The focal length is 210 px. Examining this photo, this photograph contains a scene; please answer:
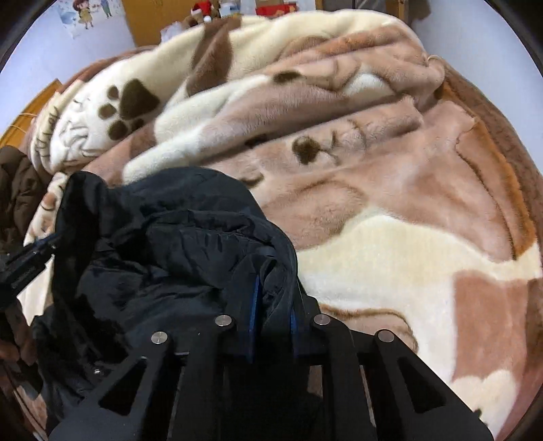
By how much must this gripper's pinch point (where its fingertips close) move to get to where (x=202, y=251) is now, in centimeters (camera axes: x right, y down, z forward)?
(-5.0, -1.9, 1.5)

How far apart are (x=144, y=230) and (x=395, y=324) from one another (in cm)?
23.4

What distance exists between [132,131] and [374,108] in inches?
15.80

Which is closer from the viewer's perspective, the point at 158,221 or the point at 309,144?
the point at 158,221

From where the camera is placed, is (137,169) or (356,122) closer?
(356,122)

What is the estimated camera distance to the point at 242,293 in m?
0.093

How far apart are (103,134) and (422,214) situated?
516 mm

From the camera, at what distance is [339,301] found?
0.519ft

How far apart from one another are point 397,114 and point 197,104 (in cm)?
28.6

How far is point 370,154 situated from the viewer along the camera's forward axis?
0.221 meters

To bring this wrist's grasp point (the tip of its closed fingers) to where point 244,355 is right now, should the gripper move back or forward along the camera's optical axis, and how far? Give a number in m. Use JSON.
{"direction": "back", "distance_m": 0.068}

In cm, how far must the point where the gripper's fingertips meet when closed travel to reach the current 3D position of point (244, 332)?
5.9

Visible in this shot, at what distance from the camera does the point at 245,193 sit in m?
0.185

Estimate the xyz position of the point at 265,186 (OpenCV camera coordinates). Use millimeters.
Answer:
(-6, -46, 226)

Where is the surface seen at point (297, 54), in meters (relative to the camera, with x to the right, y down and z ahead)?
(0.043, -0.268, 0.239)

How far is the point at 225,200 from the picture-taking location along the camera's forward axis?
6.95 inches

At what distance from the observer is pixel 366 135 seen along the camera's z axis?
0.740 feet

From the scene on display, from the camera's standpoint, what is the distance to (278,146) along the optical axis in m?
0.240

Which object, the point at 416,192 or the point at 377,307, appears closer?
the point at 377,307

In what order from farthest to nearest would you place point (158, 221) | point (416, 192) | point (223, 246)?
point (416, 192)
point (158, 221)
point (223, 246)

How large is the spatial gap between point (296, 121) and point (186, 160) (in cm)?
14.9

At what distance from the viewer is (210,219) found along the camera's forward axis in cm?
14.7

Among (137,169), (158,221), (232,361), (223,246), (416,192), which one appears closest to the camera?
(232,361)

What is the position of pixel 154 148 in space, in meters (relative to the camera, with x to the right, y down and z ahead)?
(-0.167, -0.114, 0.252)

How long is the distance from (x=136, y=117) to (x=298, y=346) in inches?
15.82

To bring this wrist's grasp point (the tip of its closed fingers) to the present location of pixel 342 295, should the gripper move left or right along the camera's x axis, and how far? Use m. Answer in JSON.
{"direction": "right", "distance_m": 0.059}

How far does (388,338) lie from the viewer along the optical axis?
62mm
